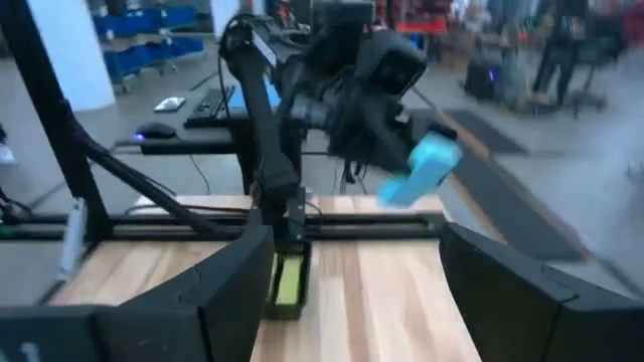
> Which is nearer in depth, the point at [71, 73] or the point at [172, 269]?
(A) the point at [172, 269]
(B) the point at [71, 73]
(A) the point at [172, 269]
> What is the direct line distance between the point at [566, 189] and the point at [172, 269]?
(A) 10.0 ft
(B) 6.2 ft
(A) 10.0 ft
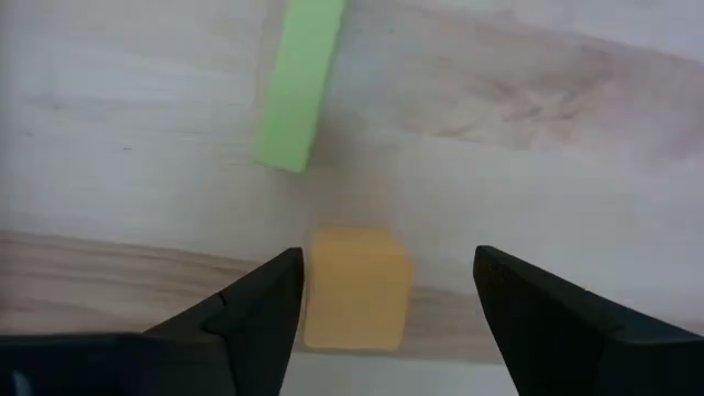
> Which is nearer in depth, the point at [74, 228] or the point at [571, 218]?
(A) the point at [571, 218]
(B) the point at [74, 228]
(B) the point at [74, 228]
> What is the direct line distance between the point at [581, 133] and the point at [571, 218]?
0.1 ft
